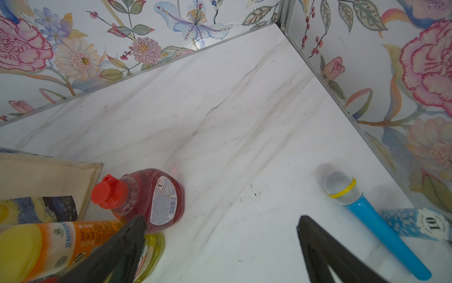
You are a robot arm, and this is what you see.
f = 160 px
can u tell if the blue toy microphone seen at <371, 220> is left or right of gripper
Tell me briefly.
Easy: right.
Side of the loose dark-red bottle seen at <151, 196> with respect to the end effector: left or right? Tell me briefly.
From what I can see, left.
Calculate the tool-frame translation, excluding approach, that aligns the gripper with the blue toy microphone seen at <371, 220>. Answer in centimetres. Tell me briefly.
It's 25.2 centimeters to the right and 15.0 centimeters down.
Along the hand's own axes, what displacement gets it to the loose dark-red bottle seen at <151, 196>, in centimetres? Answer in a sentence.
It's 9.8 centimeters to the left, 8.1 centimeters down and 9.9 centimeters forward in the gripper's frame.
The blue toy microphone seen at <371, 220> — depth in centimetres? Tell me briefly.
Close to 26.5 centimeters.
